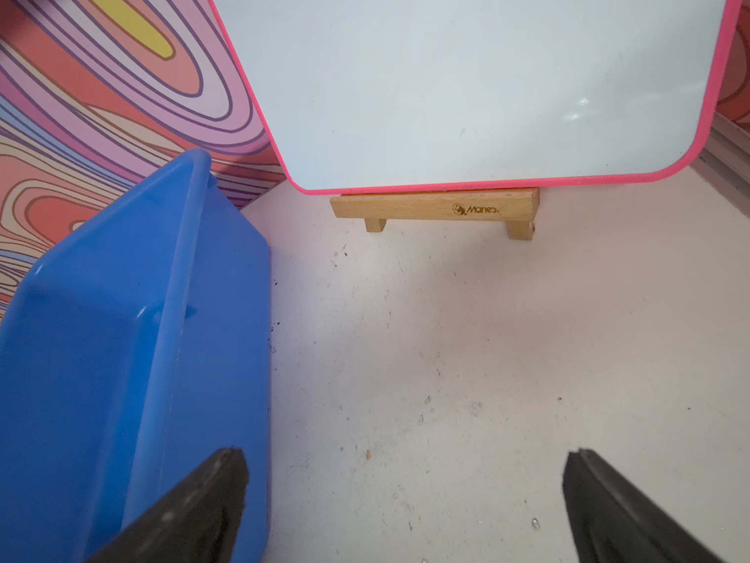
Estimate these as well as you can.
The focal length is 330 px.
the wooden stand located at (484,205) forward separation from fingertips along the gripper's axis	19 cm
side shift to align with the wooden stand	5 cm to the right
